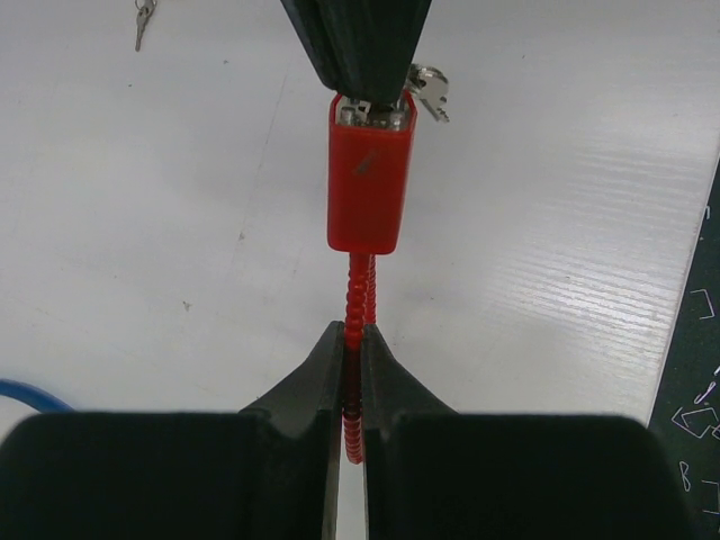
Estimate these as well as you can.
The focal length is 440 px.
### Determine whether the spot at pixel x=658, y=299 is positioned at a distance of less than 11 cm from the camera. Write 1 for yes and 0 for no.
0

